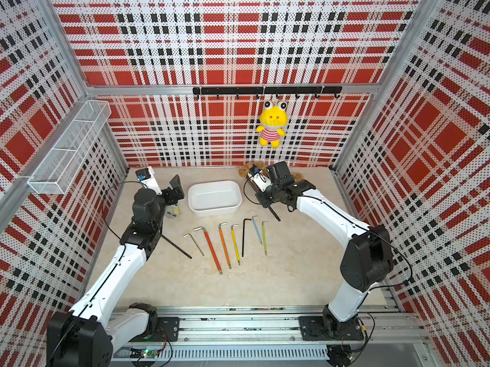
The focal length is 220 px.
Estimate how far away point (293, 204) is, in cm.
63.9
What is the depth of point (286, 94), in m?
0.964
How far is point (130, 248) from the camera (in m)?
0.539
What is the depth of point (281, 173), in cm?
68.9
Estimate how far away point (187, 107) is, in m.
1.006
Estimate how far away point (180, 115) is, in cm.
103.7
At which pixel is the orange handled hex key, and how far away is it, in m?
(224, 245), 0.943 m
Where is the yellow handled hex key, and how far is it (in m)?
(235, 241), 0.955 m
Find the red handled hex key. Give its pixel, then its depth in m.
(208, 240), 0.957 m
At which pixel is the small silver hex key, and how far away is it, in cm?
(188, 234), 97.7 cm
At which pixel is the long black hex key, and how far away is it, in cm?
(162, 235), 97.7 cm
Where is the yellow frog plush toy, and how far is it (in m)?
(273, 117), 0.929 m
